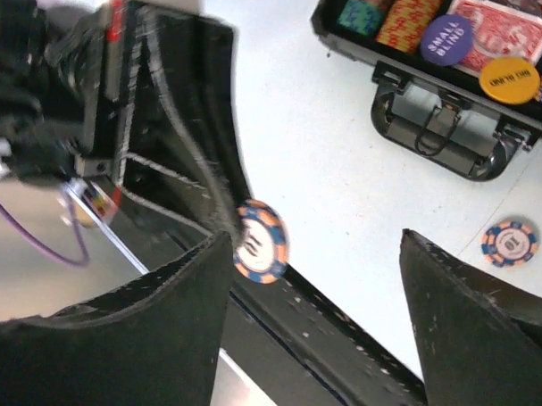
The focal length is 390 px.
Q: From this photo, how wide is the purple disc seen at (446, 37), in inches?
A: Around 1.8 in, I'd say.
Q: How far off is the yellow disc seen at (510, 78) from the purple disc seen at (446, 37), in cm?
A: About 6.7 cm.
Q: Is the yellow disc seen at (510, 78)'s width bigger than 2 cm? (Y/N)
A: Y
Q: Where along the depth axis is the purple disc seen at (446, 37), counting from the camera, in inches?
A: Estimated at 13.7 in.
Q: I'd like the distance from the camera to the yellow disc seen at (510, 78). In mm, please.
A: Somewhere near 325 mm.
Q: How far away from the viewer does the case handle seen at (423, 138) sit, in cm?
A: 36.6 cm or so.
